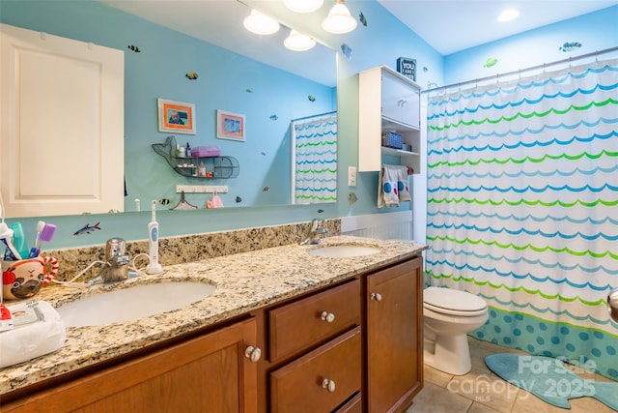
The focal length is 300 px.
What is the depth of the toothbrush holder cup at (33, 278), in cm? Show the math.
Opposite edges: (1, 267), (58, 267)
Real size ~ 13.9 cm
Size in the image = 58 - 1 = 57 px
Depth = focal length * real size / size in the image = 300 * 13.9 / 57 = 73.2 cm
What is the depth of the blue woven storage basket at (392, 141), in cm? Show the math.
Opposite edges: (382, 140), (403, 140)
Real size ~ 14.4 cm
Size in the image = 403 - 382 = 21 px
Depth = focal length * real size / size in the image = 300 * 14.4 / 21 = 205.7 cm
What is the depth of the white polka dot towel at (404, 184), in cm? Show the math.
Opposite edges: (401, 166), (405, 201)
Real size ~ 25.6 cm
Size in the image = sqrt((405 - 401)**2 + (201 - 166)**2) = 35 px
Depth = focal length * real size / size in the image = 300 * 25.6 / 35 = 219.4 cm
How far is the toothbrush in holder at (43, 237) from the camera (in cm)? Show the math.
Opposite edges: (43, 221), (33, 258)
Real size ~ 10.4 cm
Size in the image = sqrt((43 - 33)**2 + (258 - 221)**2) = 38 px
Depth = focal length * real size / size in the image = 300 * 10.4 / 38 = 82.1 cm
